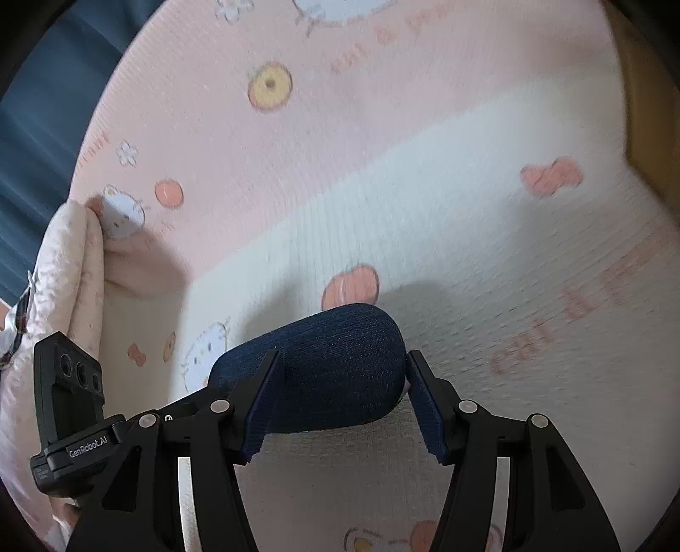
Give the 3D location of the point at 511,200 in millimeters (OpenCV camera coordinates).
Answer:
(129, -67, 159)

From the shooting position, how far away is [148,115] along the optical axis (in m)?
0.27

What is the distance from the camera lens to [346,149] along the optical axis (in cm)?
30.8

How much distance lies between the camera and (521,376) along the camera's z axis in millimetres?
112

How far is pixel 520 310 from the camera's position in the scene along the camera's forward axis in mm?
128

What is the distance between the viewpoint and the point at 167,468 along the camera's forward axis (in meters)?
0.05

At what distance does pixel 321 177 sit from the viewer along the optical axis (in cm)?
33.9

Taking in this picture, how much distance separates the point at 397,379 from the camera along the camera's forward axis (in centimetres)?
10.9

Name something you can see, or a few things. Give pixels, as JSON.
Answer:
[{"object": "folded pink quilt", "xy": [72, 263]}, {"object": "cardboard wall", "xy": [646, 106]}]

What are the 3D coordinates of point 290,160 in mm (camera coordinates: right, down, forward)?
(-70, -180, 330)

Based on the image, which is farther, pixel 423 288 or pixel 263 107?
pixel 263 107

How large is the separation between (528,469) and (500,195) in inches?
7.35

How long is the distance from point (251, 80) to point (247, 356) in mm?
337

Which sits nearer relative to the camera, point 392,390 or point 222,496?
point 222,496

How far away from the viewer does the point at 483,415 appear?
0.07 meters

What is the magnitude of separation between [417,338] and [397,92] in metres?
0.28

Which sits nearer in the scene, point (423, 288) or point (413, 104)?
point (423, 288)

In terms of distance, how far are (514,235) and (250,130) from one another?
34.1cm
